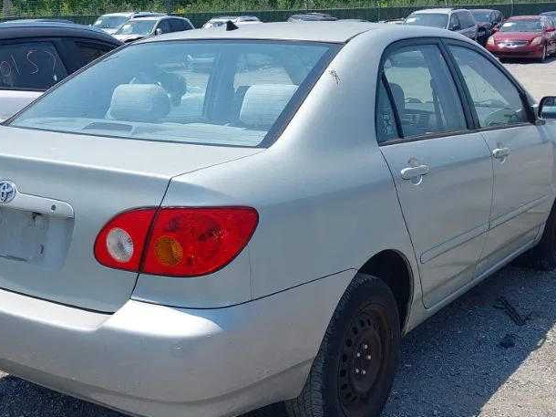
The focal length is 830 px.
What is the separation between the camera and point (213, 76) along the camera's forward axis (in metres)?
3.83

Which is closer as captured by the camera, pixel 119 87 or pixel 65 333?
pixel 65 333

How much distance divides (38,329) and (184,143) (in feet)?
2.92

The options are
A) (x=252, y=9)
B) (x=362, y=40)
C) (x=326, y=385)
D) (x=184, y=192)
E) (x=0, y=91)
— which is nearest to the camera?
(x=184, y=192)

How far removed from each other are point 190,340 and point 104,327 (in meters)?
0.32

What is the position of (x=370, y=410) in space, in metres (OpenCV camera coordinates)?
(0.40, 0.87, 3.58)

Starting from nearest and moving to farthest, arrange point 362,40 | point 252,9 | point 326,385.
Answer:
1. point 326,385
2. point 362,40
3. point 252,9

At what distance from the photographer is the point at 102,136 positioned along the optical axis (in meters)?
3.37

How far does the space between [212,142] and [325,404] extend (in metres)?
1.11

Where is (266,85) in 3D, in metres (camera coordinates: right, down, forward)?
(-0.05, -0.51, 3.51)

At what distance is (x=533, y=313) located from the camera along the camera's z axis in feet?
17.0

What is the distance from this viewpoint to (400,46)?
4.06 m

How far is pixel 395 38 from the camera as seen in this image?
158 inches

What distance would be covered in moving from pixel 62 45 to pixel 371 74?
3313mm

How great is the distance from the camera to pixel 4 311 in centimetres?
295

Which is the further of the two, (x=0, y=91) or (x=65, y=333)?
(x=0, y=91)

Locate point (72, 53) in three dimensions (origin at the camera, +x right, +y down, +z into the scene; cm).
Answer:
(-156, -118, 625)

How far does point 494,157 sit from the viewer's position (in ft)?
14.9

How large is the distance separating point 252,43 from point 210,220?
1455mm

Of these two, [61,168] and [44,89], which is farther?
[44,89]

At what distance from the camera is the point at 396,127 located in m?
3.76

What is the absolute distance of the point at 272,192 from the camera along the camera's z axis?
2.88 m

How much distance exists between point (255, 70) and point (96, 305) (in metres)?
1.41
